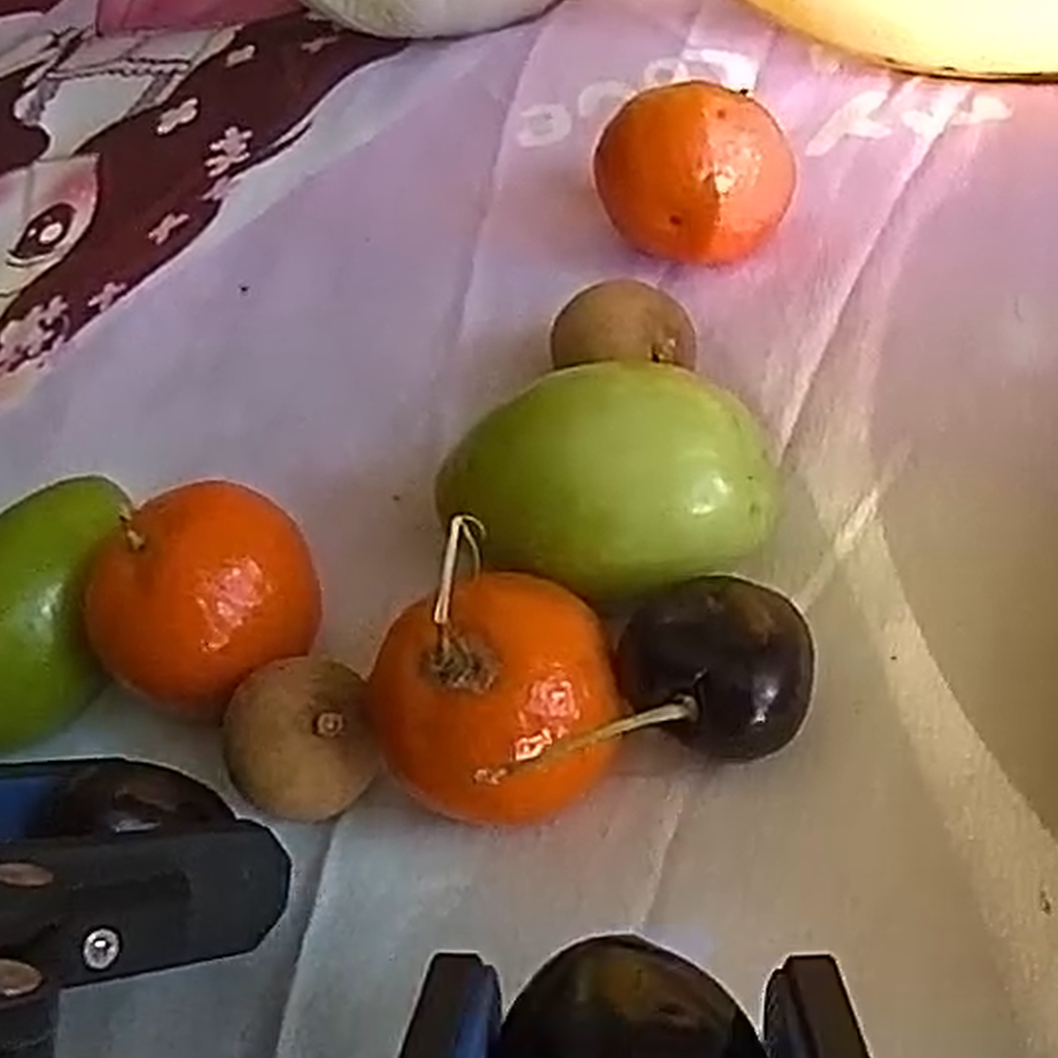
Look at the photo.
### Please work out how wide the larger orange near (491, 679) is.
3.5 cm

### Hey, how wide's the dark cherry near (721, 644)?
2.9 cm

### How far is the dark cherry near (721, 644) located from the small orange near (203, 590)?
8.3 cm

### Say the depth of the dark cherry near (721, 644).
17.0 cm

